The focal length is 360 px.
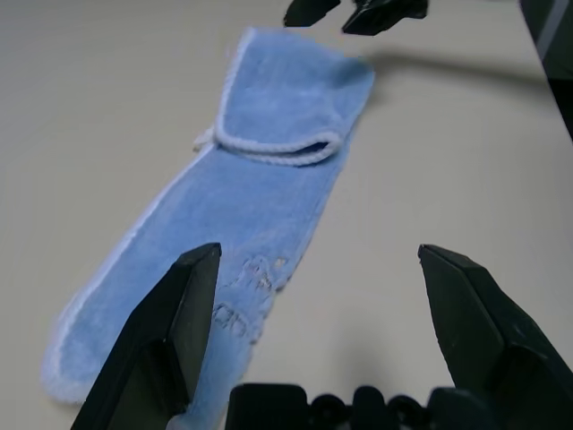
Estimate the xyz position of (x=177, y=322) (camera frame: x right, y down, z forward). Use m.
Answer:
(-0.025, 0.025, 0.082)

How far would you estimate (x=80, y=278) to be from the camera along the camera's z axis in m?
0.21

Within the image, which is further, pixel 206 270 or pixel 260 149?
pixel 260 149

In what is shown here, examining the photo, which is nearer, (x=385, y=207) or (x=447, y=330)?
(x=447, y=330)

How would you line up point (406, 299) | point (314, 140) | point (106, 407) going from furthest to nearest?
point (314, 140) > point (406, 299) > point (106, 407)

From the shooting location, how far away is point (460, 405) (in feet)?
0.20

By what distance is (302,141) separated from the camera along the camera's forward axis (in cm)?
28.4

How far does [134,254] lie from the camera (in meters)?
0.22

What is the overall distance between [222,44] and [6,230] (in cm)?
36.6

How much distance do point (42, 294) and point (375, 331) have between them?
0.630 feet

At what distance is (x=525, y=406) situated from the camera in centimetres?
7.2

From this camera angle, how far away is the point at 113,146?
31.5cm

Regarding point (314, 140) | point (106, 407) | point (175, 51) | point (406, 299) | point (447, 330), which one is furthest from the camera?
point (175, 51)

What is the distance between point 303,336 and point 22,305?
16.1 cm

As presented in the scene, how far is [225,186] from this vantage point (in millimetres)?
259

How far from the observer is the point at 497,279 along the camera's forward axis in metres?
0.20

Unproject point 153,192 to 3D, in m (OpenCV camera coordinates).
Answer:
(-0.101, -0.019, 0.267)

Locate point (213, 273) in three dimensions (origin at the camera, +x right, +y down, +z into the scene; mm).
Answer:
(-24, 19, 117)

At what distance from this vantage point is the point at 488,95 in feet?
1.19

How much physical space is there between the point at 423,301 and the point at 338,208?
8.6 centimetres

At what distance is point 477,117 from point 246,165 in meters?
0.22

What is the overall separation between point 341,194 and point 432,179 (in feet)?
0.24

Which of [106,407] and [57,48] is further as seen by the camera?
[57,48]
